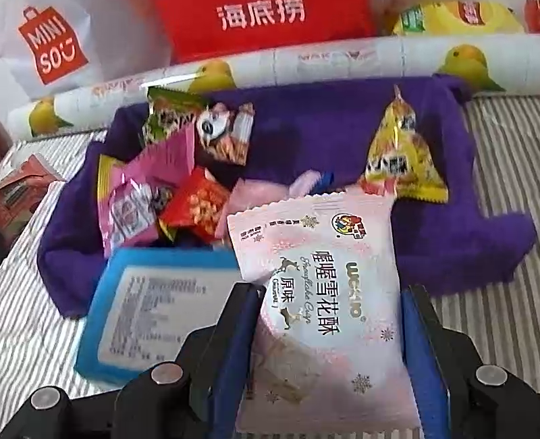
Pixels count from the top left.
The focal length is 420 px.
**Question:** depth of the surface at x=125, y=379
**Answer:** approx. 0.202 m

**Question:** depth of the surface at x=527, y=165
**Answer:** approx. 0.299 m

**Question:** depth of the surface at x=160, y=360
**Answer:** approx. 0.202 m

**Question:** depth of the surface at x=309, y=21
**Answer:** approx. 0.387 m

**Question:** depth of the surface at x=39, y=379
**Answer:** approx. 0.274 m

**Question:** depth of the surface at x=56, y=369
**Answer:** approx. 0.278 m

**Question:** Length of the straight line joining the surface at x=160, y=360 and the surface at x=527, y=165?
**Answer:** approx. 0.312 m

